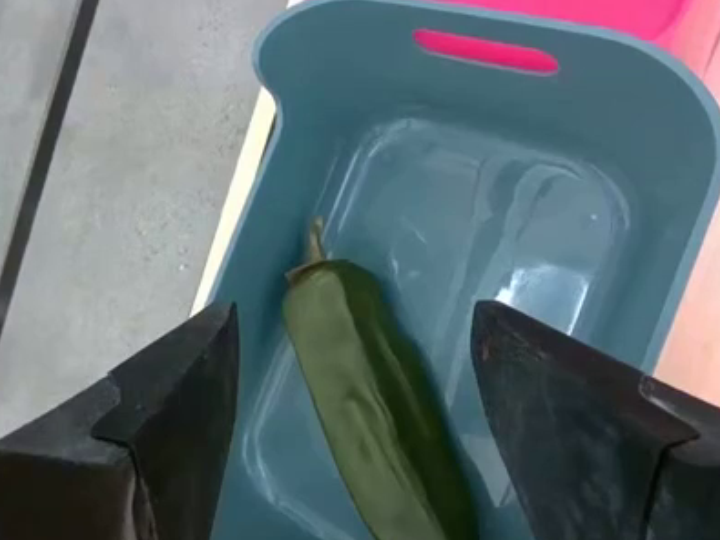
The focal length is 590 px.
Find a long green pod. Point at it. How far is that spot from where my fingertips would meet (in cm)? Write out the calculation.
Where the fingertips would meet: at (356, 332), depth ≈ 11.0 cm
Long green pod: at (370, 396), depth ≈ 20.9 cm
Forward = object depth - fingertip depth = 20.9 - 11.0 = 9.9 cm
Right of the fingertips ≈ 1.5 cm
Down from the fingertips ≈ 4.0 cm
Total distance = √(forward² + right² + down²) = √(9.9² + 1.5² + 4.0²) = 10.8 cm
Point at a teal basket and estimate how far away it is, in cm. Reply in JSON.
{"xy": [660, 95], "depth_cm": 15.1}
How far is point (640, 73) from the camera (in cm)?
15.2
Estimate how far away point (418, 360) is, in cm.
23.0
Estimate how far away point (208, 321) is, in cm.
9.6
